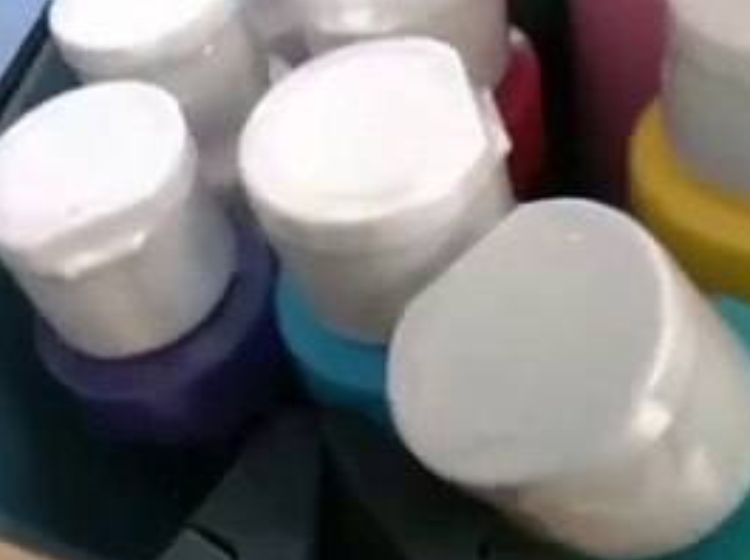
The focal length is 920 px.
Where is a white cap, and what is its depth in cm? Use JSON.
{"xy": [578, 400], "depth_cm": 7.1}
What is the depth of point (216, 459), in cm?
12.2
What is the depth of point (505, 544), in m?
0.070
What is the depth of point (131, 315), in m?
0.105
